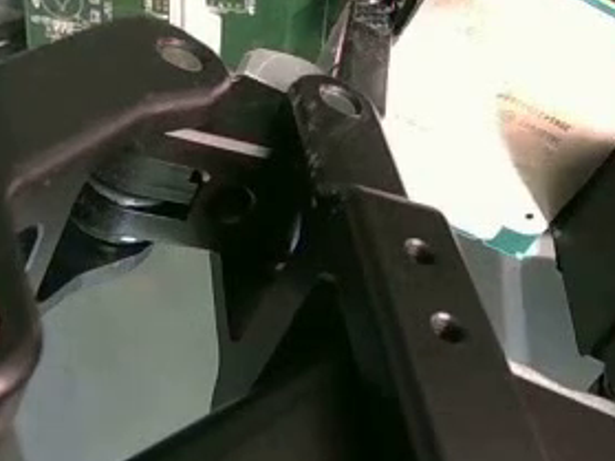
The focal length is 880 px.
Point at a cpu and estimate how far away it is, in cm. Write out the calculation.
Position in the image: (536, 89)
Edges: (392, 38), (607, 155)
Size in pixels = sqrt((607 - 392)^2 + (155 - 38)^2) = 245 px
Physical size: about 4.2 cm
Depth = focal length * physical size / size in pixels = 880 * 4.2 / 245 = 15.1 cm
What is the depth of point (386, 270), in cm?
8.5
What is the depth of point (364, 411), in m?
0.077
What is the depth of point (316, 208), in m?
0.099
